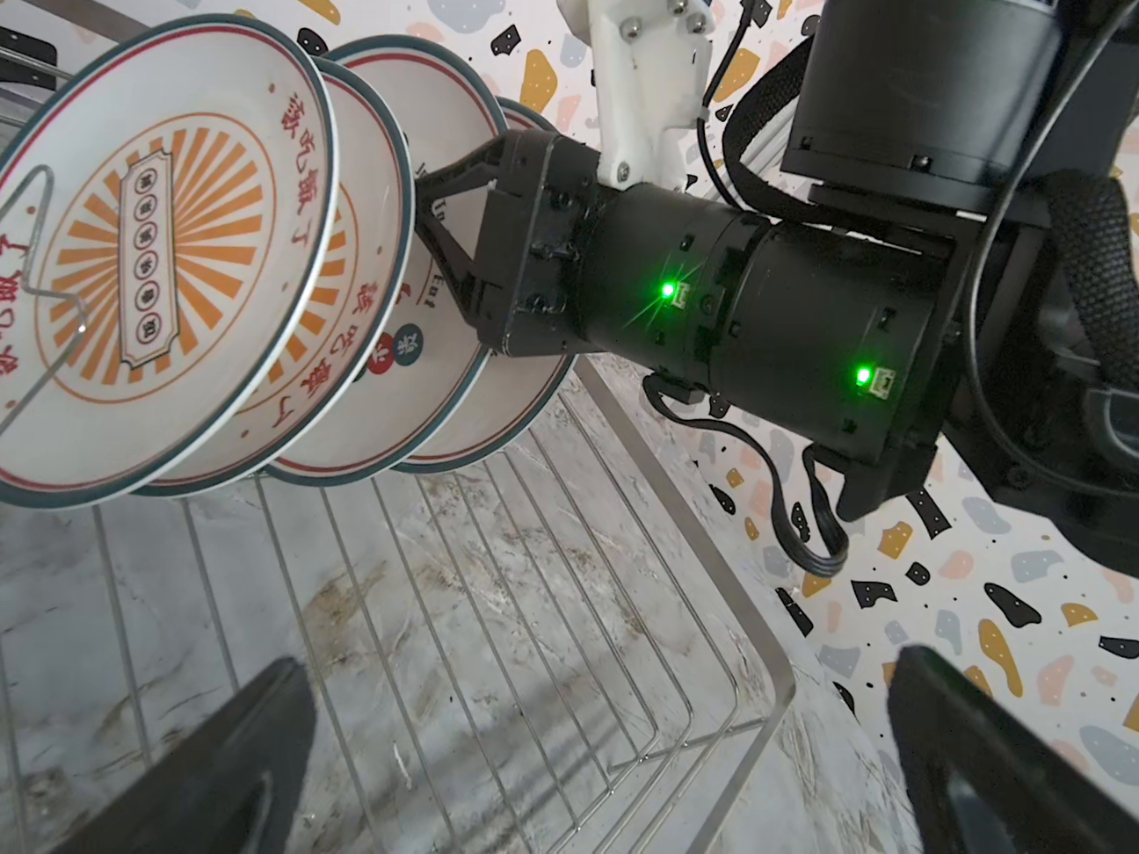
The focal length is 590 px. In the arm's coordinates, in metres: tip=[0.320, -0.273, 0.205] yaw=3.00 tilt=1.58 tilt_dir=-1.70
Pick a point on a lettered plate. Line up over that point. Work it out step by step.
Lettered plate: at (496, 416)
Going straight down, the gripper lands: below the image
Gap right in the image ≈ 0.006 m
Gap up in the image ≈ 0.191 m
Image right, in the arm's axes = (cos(yaw), sin(yaw)) = (cos(3.00), sin(3.00)) = (-0.990, 0.141)
Image up, in the arm's axes = (-sin(yaw), cos(yaw)) = (-0.141, -0.990)
Move = gap right × image right + gap up × image up = 0.006 × (-0.990, 0.141) + 0.191 × (-0.141, -0.990) = (-0.033, -0.188) m
Goal = tip + move = (0.320, -0.273) + (-0.033, -0.188) = (0.287, -0.461) m
Length of the move = √((-0.033)² + (-0.188)²) = 0.191 m
Lined up to begin with (within 0.02 m)? 0.191 ≥ 0.02, so no
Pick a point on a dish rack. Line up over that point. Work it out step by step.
Dish rack: at (525, 628)
Going straight down, the gripper lands: below the image
Gap right in the image ≈ 0.103 m
Gap up in the image ≈ 0.193 m
Image right, in the arm's axes = (cos(yaw), sin(yaw)) = (cos(3.00), sin(3.00)) = (-0.990, 0.141)
Image up, in the arm's axes = (-sin(yaw), cos(yaw)) = (-0.141, -0.990)
Move = gap right × image right + gap up × image up = 0.103 × (-0.990, 0.141) + 0.193 × (-0.141, -0.990) = (-0.129, -0.177) m
Goal = tip + move = (0.320, -0.273) + (-0.129, -0.177) = (0.191, -0.450) m
Length of the move = √((-0.129)² + (-0.177)²) = 0.219 m
Lined up to begin with (within 0.02 m)? 0.219 ≥ 0.02, so no
